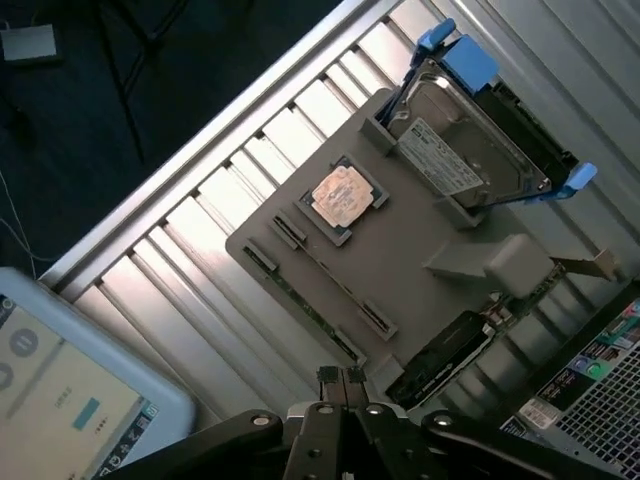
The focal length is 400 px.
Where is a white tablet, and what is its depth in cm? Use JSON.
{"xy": [60, 399], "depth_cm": 32.5}
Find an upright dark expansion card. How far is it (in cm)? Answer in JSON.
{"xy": [449, 351], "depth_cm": 29.2}
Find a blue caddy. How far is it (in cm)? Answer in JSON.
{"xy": [470, 150], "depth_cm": 24.3}
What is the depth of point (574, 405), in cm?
30.9
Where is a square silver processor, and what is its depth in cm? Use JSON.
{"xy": [343, 196], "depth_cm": 34.1}
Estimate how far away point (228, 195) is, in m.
0.360
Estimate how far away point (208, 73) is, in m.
1.159
